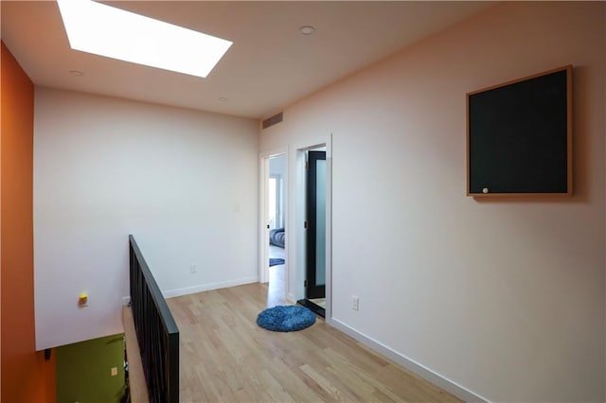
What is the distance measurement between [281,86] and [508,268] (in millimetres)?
2655

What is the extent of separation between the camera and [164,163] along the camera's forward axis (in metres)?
4.04

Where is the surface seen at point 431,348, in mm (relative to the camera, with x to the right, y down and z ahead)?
(966, 1108, 2291)

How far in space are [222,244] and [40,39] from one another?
119 inches

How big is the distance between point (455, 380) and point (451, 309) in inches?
19.1

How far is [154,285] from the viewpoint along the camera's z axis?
5.97 feet

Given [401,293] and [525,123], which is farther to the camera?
[401,293]

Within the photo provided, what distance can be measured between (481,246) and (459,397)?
1.07 meters

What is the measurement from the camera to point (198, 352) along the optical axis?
8.92ft

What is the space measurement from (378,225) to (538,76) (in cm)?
152

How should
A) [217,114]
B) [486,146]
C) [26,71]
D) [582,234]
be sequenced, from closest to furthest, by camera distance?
1. [582,234]
2. [486,146]
3. [26,71]
4. [217,114]

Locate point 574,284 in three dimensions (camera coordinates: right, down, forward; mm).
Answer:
(1414, 432, 1587)

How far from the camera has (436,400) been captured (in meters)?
2.08

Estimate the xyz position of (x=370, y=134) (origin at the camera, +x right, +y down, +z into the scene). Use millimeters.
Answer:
(620, -612, 2789)

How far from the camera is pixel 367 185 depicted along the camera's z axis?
9.29 feet

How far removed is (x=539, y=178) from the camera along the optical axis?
166 cm

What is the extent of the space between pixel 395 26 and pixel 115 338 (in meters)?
5.75

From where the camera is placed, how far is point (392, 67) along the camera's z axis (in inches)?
101

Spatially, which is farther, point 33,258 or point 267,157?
point 267,157

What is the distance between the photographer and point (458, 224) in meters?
2.10

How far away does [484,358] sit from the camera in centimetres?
197

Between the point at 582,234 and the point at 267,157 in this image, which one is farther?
the point at 267,157

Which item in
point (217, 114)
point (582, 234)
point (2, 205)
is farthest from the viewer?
point (217, 114)
